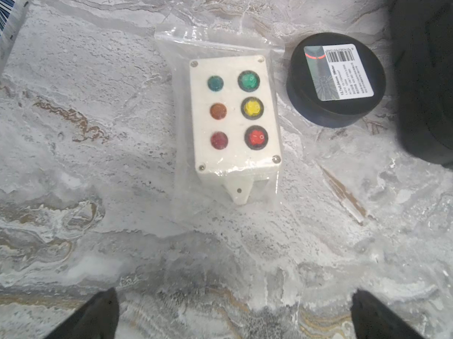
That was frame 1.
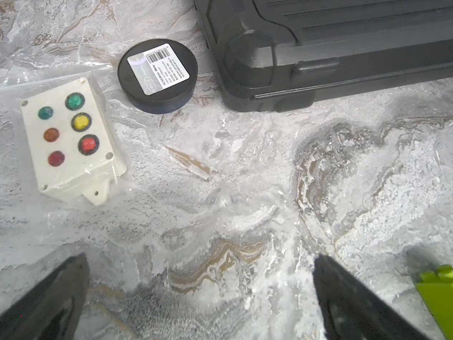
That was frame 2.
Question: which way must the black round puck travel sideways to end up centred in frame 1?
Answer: Left

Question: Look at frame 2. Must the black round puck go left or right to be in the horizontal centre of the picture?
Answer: Right

